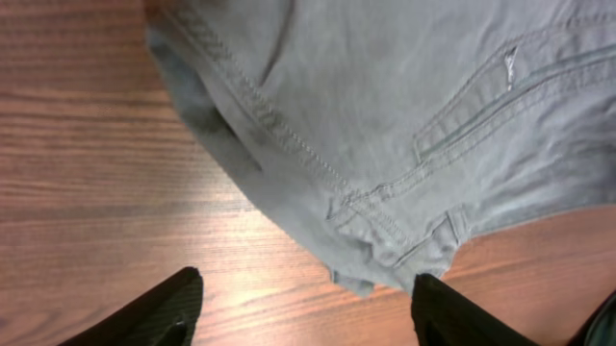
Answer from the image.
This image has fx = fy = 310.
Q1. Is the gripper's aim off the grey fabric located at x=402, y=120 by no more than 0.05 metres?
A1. no

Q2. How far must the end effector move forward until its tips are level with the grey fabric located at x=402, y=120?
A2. about 0.137 metres

